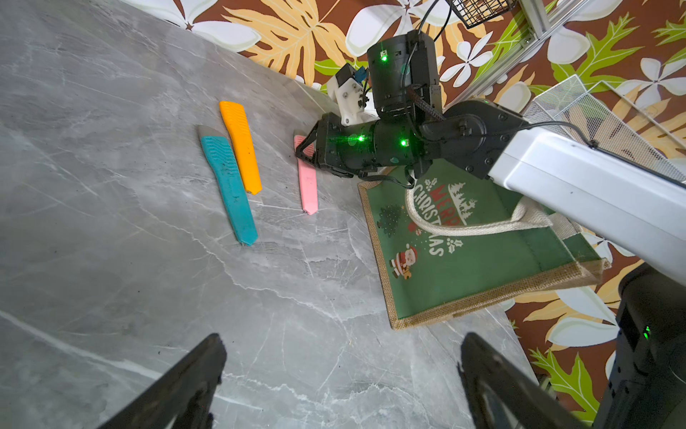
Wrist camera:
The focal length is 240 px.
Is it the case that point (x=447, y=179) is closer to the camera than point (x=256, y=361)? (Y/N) N
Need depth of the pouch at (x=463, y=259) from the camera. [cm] ~30.9cm
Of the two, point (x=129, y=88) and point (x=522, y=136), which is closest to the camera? point (x=522, y=136)
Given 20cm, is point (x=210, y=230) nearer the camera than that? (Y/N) N
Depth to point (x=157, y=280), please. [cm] ~22.0cm
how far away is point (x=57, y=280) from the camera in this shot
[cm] ~18.3cm
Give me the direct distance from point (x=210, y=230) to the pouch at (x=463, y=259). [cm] ~30.9cm
